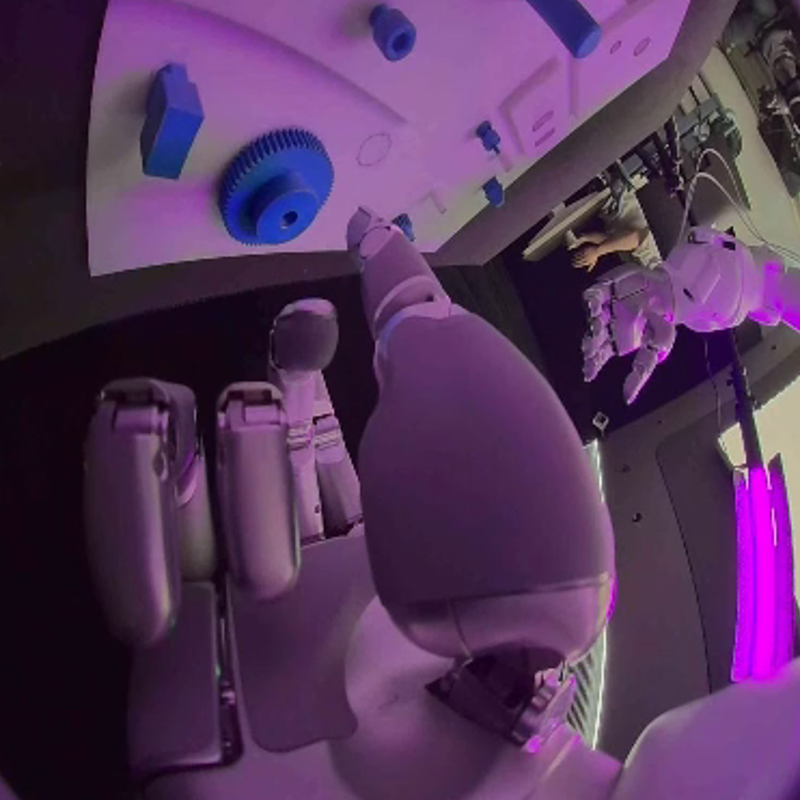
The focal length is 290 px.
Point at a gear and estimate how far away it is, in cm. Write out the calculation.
Pixel: (277, 186)
Edges: (229, 233), (321, 142)
Size in pixels = sqrt((321 - 229)**2 + (233 - 142)**2) = 129 px
Real size ~ 5.8 cm
Depth = focal length * real size / size in pixels = 290 * 5.8 / 129 = 13.0 cm
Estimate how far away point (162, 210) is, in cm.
11.0
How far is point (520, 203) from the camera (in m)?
0.42
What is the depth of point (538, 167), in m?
0.31
